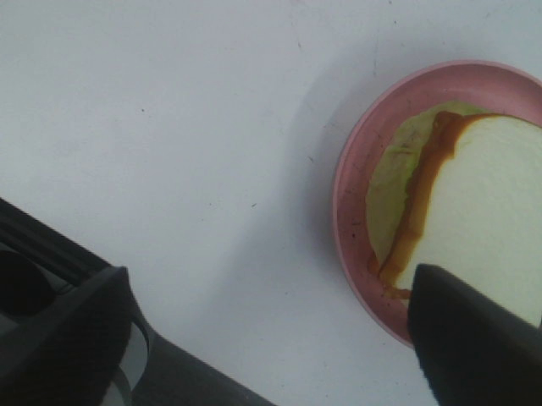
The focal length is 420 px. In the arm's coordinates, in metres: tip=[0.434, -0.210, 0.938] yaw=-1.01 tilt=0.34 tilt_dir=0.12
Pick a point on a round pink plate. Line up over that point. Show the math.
Round pink plate: pixel (349, 211)
Spot straight below the gripper: (225, 214)
Error right in the picture ≈ 0.091 m
Error up in the picture ≈ 0.002 m
Picture right, in the arm's axes = (cos(yaw), sin(yaw)) = (cos(-1.01), sin(-1.01)) = (0.532, -0.847)
Picture up, in the arm's axes = (-sin(yaw), cos(yaw)) = (0.847, 0.532)
Move = error right * picture right + error up * picture up = 0.091 * (0.532, -0.847) + 0.002 * (0.847, 0.532) = (0.050, -0.076) m
Target = tip + move = (0.434, -0.210) + (0.050, -0.076) = (0.484, -0.286) m
Distance to move = sqrt(0.050^2 + (-0.076)^2) = 0.091 m
Lined up before the move (within 0.02 m)? 0.091 >= 0.02, so no
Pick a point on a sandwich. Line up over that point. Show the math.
Sandwich: pixel (491, 203)
Spot straight below the gripper: (225, 214)
Error right in the picture ≈ 0.171 m
Error up in the picture ≈ 0.013 m
Picture right, in the arm's axes = (cos(yaw), sin(yaw)) = (cos(-1.01), sin(-1.01)) = (0.532, -0.847)
Picture up, in the arm's axes = (-sin(yaw), cos(yaw)) = (0.847, 0.532)
Move = error right * picture right + error up * picture up = 0.171 * (0.532, -0.847) + 0.013 * (0.847, 0.532) = (0.102, -0.138) m
Target = tip + move = (0.434, -0.210) + (0.102, -0.138) = (0.536, -0.348) m
Distance to move = sqrt(0.102^2 + (-0.138)^2) = 0.172 m
Lined up before the move (within 0.02 m)? 0.172 >= 0.02, so no
